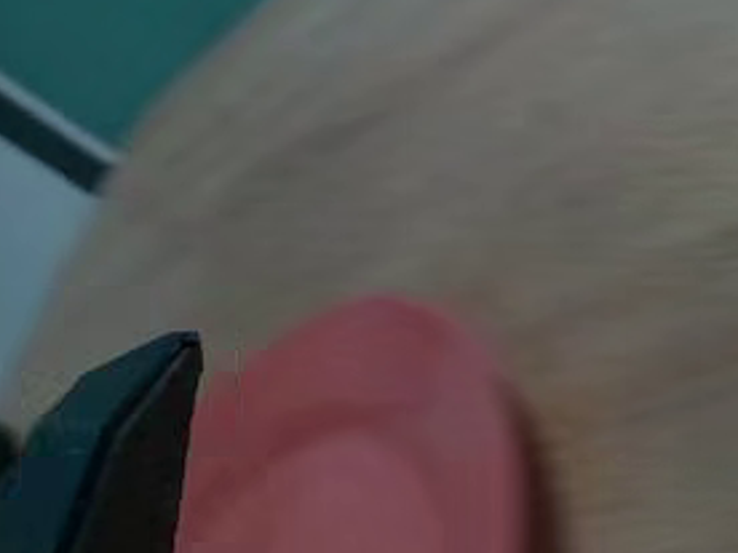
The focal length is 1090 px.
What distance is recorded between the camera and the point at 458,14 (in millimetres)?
376

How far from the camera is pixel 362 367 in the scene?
10.08 inches

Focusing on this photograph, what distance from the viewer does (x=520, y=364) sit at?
225 mm

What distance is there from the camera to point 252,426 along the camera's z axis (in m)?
0.279

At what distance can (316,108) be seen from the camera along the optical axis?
449 millimetres

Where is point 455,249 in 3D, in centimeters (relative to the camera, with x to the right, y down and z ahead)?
(2.3, -0.7, 28.2)

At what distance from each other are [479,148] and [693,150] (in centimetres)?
9.5

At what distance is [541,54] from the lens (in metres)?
0.306

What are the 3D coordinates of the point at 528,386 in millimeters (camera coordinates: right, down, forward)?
(32, 22, 217)

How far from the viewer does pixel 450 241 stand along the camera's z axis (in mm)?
287

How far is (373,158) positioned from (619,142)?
0.134m

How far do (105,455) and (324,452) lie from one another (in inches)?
6.70

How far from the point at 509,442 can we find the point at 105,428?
12.2 cm

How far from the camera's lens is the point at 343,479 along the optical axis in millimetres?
239

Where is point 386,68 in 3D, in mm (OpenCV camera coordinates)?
(7, -79, 406)

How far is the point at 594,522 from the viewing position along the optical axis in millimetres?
178
